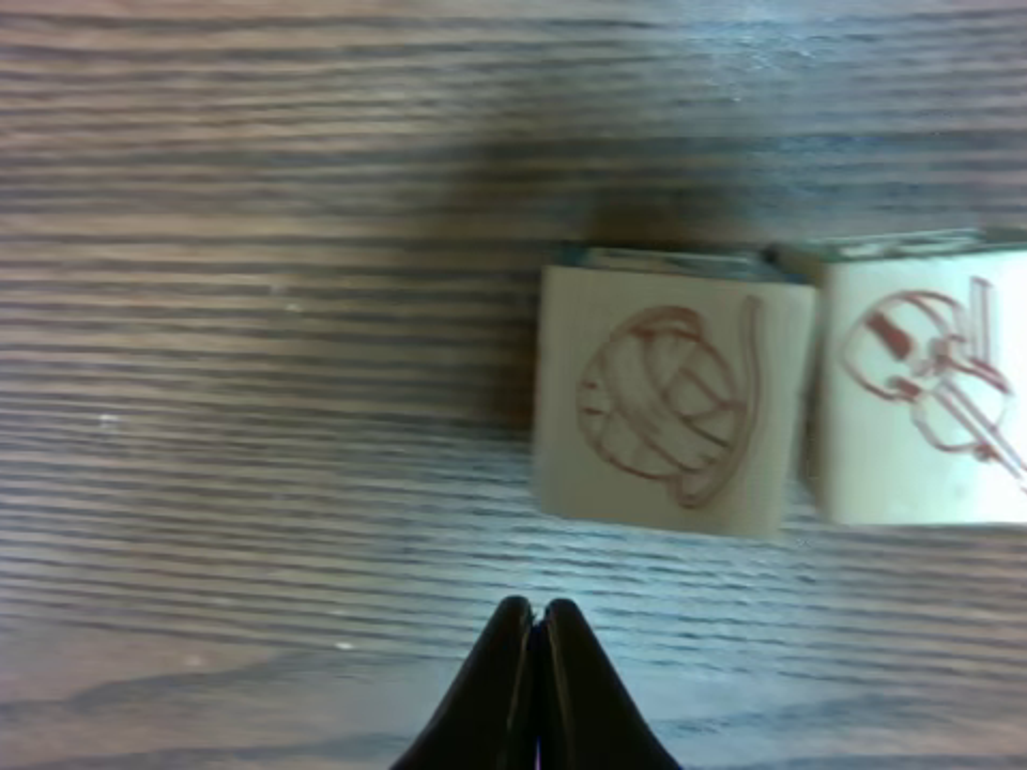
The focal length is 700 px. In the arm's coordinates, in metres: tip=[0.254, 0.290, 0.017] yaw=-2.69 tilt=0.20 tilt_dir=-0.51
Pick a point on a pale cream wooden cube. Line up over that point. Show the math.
Pale cream wooden cube: pixel (677, 330)
Going straight down, the gripper lands at: (551, 549)
Error right in the image ≈ 0.017 m
Error up in the image ≈ 0.044 m
Image right, in the arm's axes = (cos(yaw), sin(yaw)) = (cos(-2.69), sin(-2.69)) = (-0.900, -0.436)
Image up, in the arm's axes = (-sin(yaw), cos(yaw)) = (0.436, -0.900)
Move = error right · image right + error up · image up = 0.017 · (-0.900, -0.436) + 0.044 · (0.436, -0.900) = (0.004, -0.047) m
New position = tip + move = (0.254, 0.290) + (0.004, -0.047) = (0.258, 0.243) m
Length of the move = √(0.004² + (-0.047)²) = 0.047 m
Lined up before moving (within 0.02 m)? 0.047 ≥ 0.02, so no
